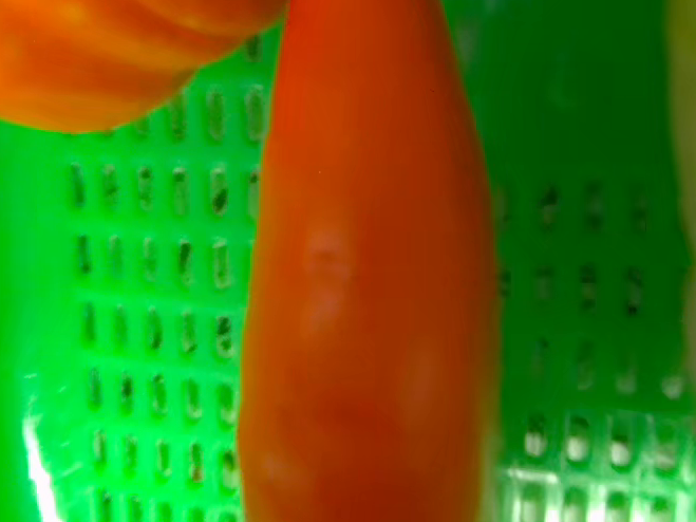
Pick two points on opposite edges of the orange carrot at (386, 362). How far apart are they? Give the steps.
True size ~ 2.4 cm
Edge pixels: (241, 361), (496, 363)
Apparent size = sqrt((496 - 241)**2 + (363 - 361)**2) = 255 px
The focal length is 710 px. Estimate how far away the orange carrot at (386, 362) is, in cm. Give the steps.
Depth = focal length * true size / apparent size = 710 * 2.4 / 255 = 6.7 cm
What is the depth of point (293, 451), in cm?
6.3
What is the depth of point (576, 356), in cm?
11.1
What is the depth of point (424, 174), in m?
0.06
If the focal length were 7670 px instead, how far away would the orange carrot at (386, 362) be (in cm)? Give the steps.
Depth = focal length * true size / apparent size = 7670 * 2.4 / 255 = 72.2 cm
